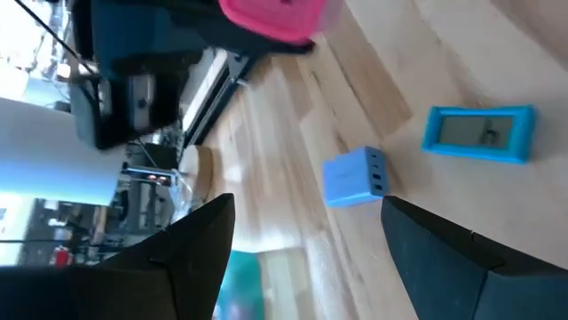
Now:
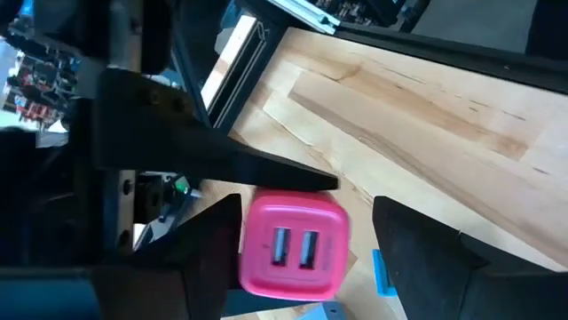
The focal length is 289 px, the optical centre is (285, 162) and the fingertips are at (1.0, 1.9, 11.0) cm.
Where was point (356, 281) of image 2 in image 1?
[404, 137]
